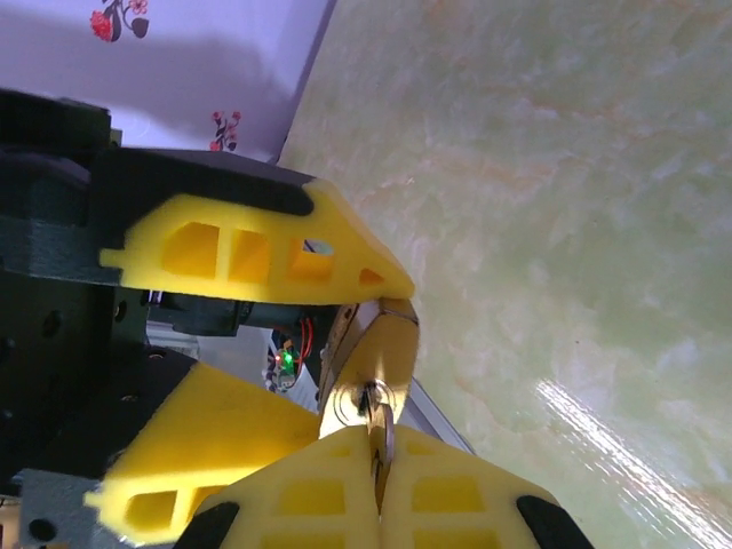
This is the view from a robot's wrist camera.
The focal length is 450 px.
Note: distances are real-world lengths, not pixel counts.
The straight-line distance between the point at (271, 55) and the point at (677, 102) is 56.7 centimeters.
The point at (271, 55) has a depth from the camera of 63.6 centimeters.
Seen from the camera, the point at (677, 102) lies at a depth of 20.5 centimeters.
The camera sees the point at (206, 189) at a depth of 8.1 centimeters.
